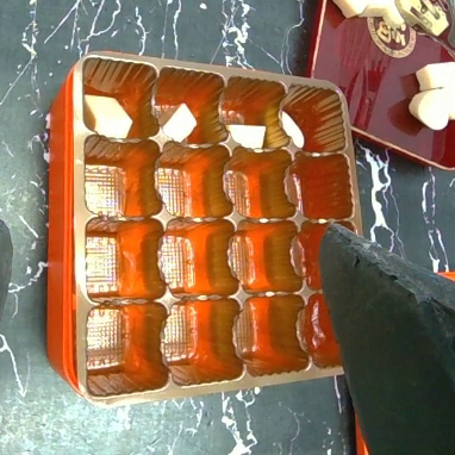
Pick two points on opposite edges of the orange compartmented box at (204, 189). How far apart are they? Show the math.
True span ≈ 17.8 cm
Edges: (202, 392), (206, 66)
Span in pixels = √((206 - 202)² + (392 - 66)²) = 326 px
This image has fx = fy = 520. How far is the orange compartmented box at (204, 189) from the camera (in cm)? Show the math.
Depth = focal length · true span / span in pixels = 520 · 17.8 / 326 = 28.4 cm
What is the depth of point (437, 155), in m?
0.444
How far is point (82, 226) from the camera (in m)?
0.254
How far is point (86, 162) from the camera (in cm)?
30.6
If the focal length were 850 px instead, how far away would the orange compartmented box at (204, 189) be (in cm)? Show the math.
Depth = focal length · true span / span in pixels = 850 · 17.8 / 326 = 46.4 cm
